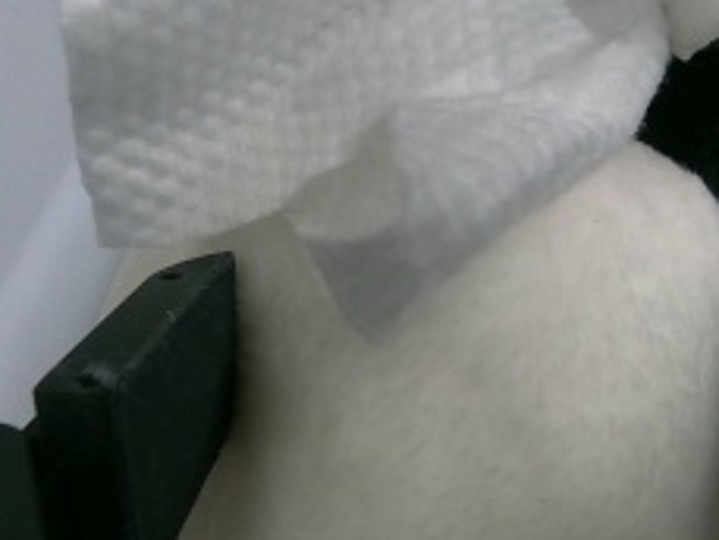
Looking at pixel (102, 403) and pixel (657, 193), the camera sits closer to pixel (102, 403).
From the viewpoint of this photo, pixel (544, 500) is 3 in away.
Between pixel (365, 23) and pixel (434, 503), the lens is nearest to pixel (434, 503).
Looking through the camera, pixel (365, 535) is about 3 in away.
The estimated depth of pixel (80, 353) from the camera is 3 in.
